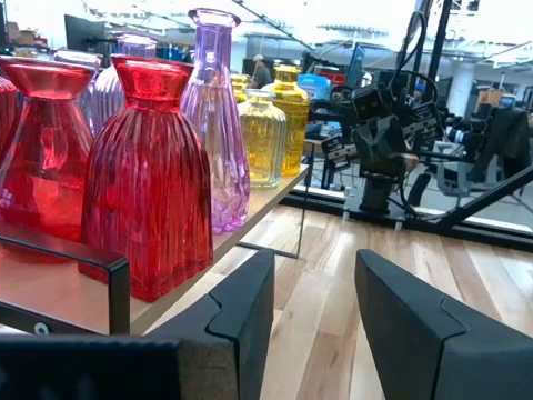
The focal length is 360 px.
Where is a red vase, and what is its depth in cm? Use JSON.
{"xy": [148, 199], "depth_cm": 16.8}
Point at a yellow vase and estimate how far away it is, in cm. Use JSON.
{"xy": [291, 100], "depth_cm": 40.0}
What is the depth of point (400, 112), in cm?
57.1
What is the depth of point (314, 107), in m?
1.757
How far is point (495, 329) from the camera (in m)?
0.061
